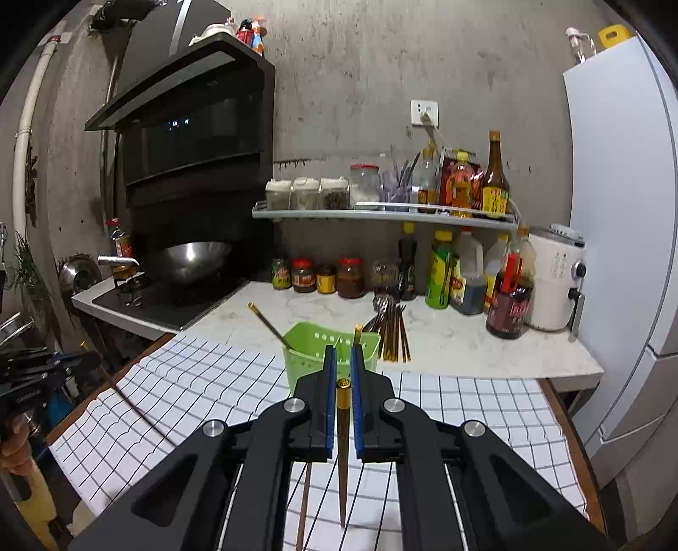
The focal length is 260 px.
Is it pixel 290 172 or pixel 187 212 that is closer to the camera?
pixel 290 172

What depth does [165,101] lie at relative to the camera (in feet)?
2.224

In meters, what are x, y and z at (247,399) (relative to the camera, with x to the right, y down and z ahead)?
(-0.174, 0.201, 0.426)

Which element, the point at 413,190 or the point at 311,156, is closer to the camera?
the point at 413,190

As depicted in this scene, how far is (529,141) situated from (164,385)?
48.24 inches

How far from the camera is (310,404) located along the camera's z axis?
8.2 centimetres

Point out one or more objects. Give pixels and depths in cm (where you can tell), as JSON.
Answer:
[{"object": "similar chopstick", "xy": [343, 428]}, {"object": "marble counter", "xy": [466, 343], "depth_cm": 60.1}]

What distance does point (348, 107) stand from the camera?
702 millimetres

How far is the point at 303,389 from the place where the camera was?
90mm

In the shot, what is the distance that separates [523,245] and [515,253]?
3.3cm

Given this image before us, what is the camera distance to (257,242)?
3.063 feet

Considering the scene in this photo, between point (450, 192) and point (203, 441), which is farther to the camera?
point (450, 192)

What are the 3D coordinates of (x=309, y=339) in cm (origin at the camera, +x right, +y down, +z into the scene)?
(-5.6, 8.7, 44.4)

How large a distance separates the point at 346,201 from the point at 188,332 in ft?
1.954

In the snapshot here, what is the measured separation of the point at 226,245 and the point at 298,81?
67.3 centimetres

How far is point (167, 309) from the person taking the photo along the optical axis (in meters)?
0.737

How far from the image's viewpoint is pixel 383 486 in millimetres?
275

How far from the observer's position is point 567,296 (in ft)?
1.779
